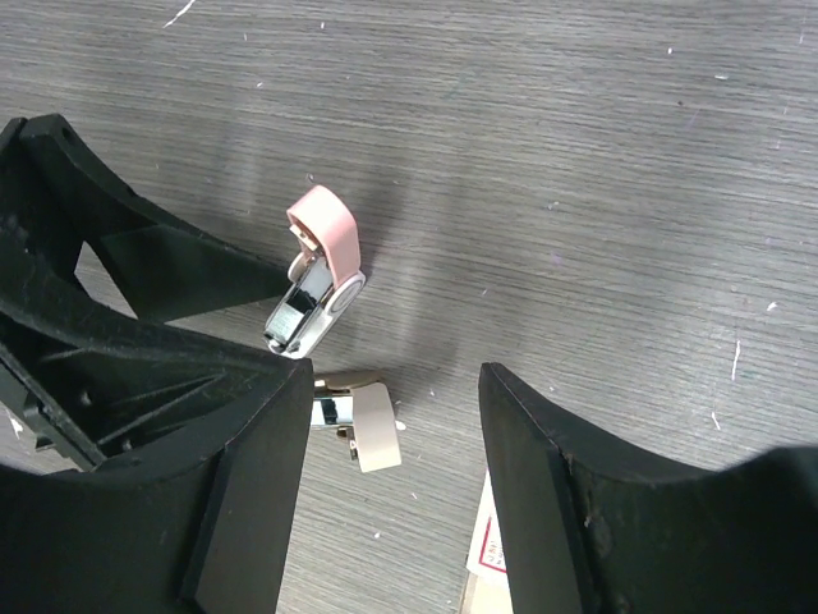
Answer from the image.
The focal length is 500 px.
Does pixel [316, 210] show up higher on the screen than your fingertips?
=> yes
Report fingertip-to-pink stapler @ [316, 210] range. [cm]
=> ~7 cm
